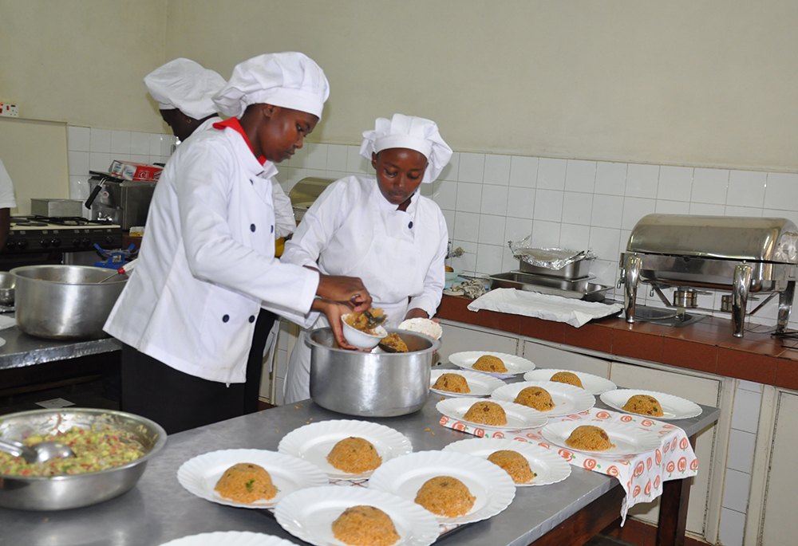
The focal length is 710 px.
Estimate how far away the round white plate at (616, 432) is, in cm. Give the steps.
Edges: (540, 431), (660, 443)
Actual size ≈ 32.3 cm
Size in pixels = √((660 - 540)² + (443 - 431)²) = 121 px
Depth = focal length · actual size / size in pixels = 710 · 32.3 / 121 = 189.5 cm
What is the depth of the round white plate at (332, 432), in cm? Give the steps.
Edges: (280, 441), (411, 451)
Actual size ≈ 32.1 cm
Size in pixels = √((411 - 280)² + (451 - 441)²) = 131 px
Depth = focal length · actual size / size in pixels = 710 · 32.1 / 131 = 174.0 cm
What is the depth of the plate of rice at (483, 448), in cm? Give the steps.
Edges: (443, 448), (570, 471)
Actual size ≈ 31.7 cm
Size in pixels = √((570 - 443)² + (471 - 448)²) = 129 px
Depth = focal length · actual size / size in pixels = 710 · 31.7 / 129 = 174.5 cm
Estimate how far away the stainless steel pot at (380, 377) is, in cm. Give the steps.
Edges: (304, 342), (439, 343)
Actual size ≈ 35.2 cm
Size in pixels = √((439 - 304)² + (343 - 342)²) = 135 px
Depth = focal length · actual size / size in pixels = 710 · 35.2 / 135 = 185.1 cm
